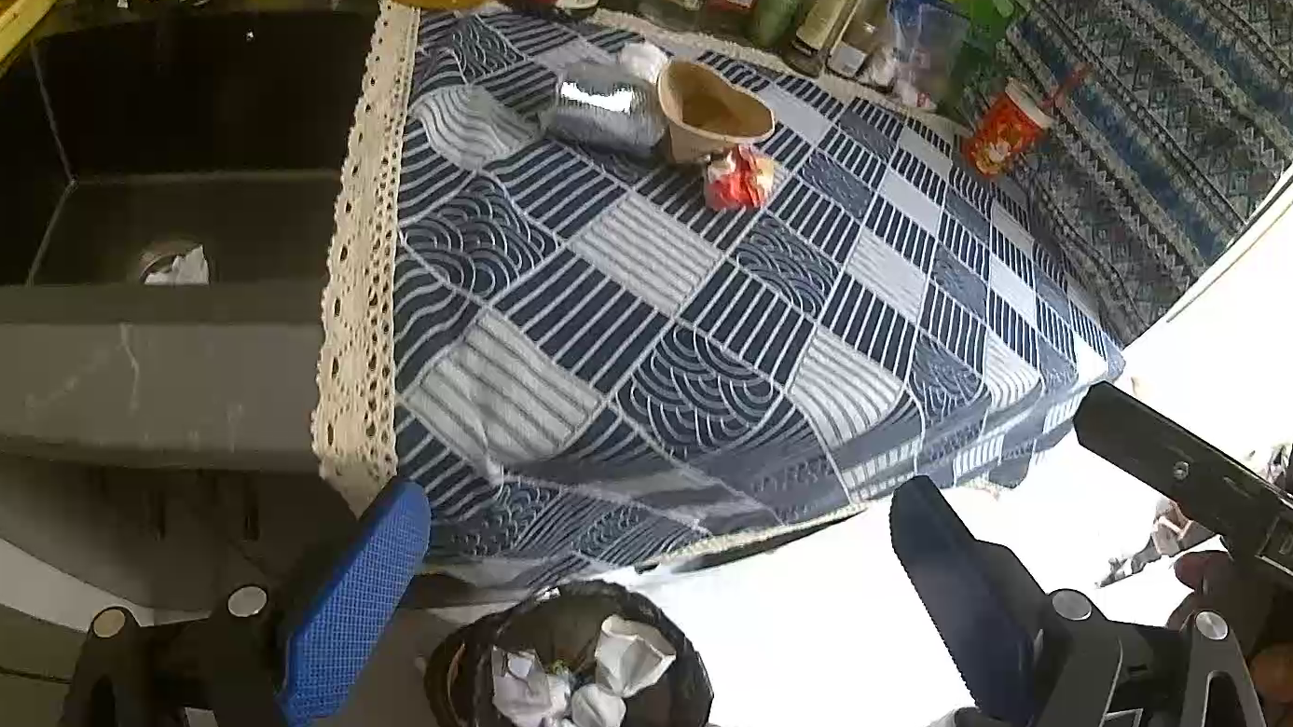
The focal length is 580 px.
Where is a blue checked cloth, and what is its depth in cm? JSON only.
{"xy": [718, 298], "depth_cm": 35.2}
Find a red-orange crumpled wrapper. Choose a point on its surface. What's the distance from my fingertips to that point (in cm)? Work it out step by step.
Where the fingertips would meet: pixel (662, 473), depth ≈ 13.1 cm
Red-orange crumpled wrapper: pixel (738, 177), depth ≈ 37.4 cm
Forward = object depth - fingertip depth = 37.4 - 13.1 = 24.3 cm
Right of the fingertips ≈ 5.0 cm
Down from the fingertips ≈ -13.2 cm
Straight-line distance = √(forward² + right² + down²) = √(24.3² + 5.0² + (-13.2)²) = 28.1 cm
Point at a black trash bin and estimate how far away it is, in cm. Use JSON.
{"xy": [583, 704], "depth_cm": 52.0}
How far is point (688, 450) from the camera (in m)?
0.302
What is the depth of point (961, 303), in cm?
47.4
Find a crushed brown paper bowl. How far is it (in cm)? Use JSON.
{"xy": [710, 121], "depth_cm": 38.2}
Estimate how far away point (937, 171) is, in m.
0.627
